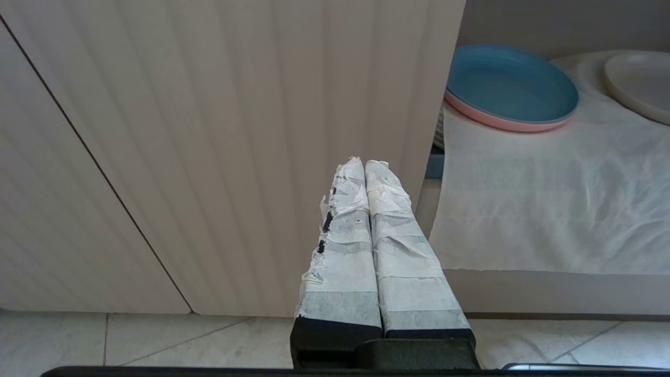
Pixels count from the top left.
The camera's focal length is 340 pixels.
deeper object, the surface at x=184, y=67 vs the surface at x=311, y=162 - The surface at x=311, y=162
the surface at x=493, y=280 vs the ribbed cabinet door at x=209, y=131 closest - The ribbed cabinet door at x=209, y=131
more remote of the surface at x=134, y=31 and the surface at x=515, y=176 - The surface at x=515, y=176
the surface at x=540, y=206 distance from viewpoint - 47.0 centimeters
lens-to-surface at x=271, y=88 distance - 33.3 centimeters
distance from the ribbed cabinet door at x=209, y=131 to the surface at x=540, y=206 - 44.3 centimeters
the surface at x=134, y=31 / the surface at x=515, y=176 distance - 45.7 centimeters
